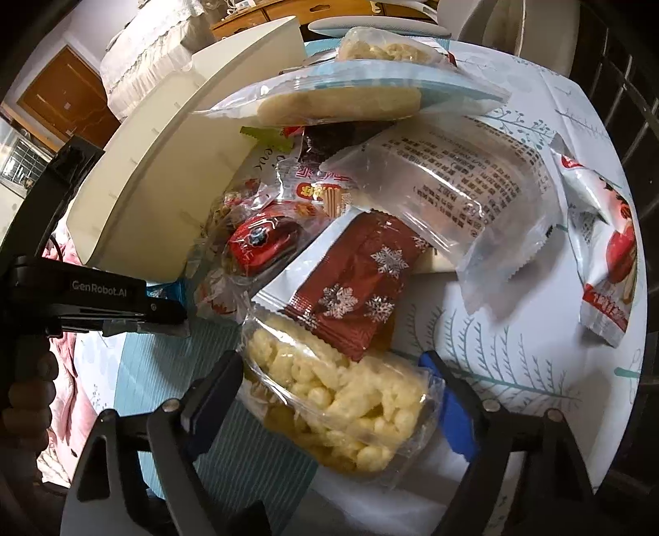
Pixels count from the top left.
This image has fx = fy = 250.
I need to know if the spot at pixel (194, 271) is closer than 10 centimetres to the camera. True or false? False.
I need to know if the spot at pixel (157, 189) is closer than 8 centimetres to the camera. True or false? False.
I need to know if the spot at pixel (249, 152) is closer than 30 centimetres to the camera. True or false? True.
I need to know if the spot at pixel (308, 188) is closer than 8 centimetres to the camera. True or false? False.
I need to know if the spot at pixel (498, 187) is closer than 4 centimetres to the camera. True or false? False.
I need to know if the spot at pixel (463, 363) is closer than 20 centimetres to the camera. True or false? True.
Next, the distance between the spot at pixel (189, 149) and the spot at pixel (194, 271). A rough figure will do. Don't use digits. Nine centimetres.
